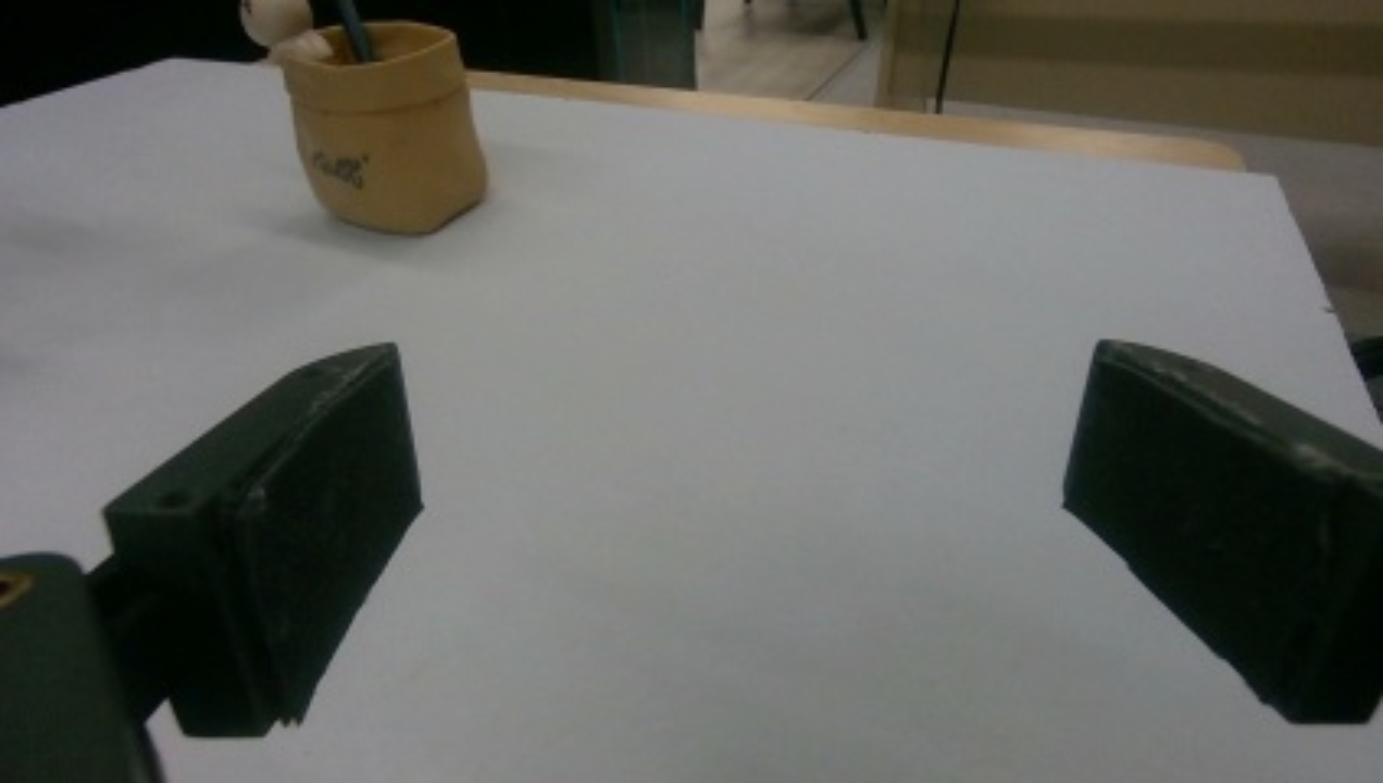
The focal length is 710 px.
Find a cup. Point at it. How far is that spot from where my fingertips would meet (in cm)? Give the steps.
Where the fingertips would meet: pixel (746, 432), depth ~ 11.2 cm
Cup: pixel (389, 154), depth ~ 30.6 cm
Forward = object depth - fingertip depth = 30.6 - 11.2 = 19.4 cm
Right of the fingertips ~ -13.9 cm
Down from the fingertips ~ -10.9 cm
Total distance = sqrt(forward**2 + right**2 + down**2) = sqrt(19.4**2 + (-13.9)**2 + (-10.9)**2) = 26.2 cm
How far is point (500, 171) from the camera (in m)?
0.389
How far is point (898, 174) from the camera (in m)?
0.362
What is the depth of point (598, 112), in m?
0.457
